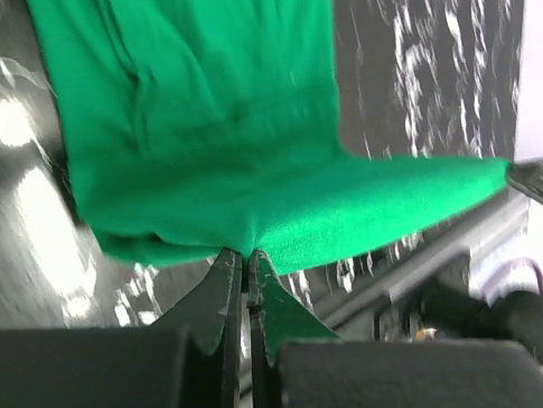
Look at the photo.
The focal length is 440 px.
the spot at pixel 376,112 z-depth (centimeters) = 42
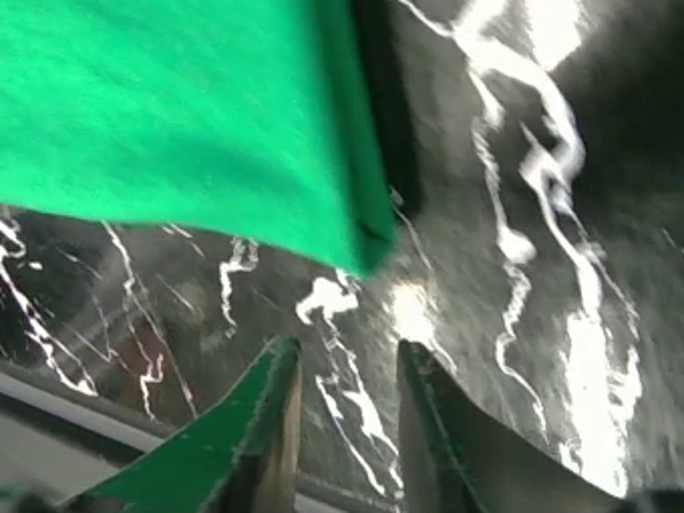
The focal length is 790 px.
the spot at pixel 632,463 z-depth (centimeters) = 17
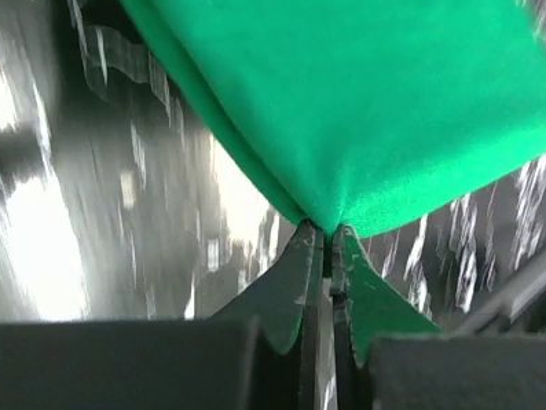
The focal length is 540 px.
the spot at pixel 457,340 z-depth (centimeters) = 3
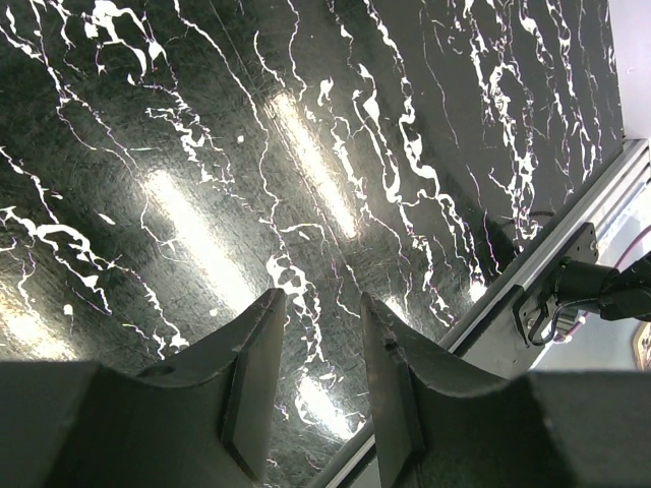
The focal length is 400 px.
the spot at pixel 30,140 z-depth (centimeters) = 22
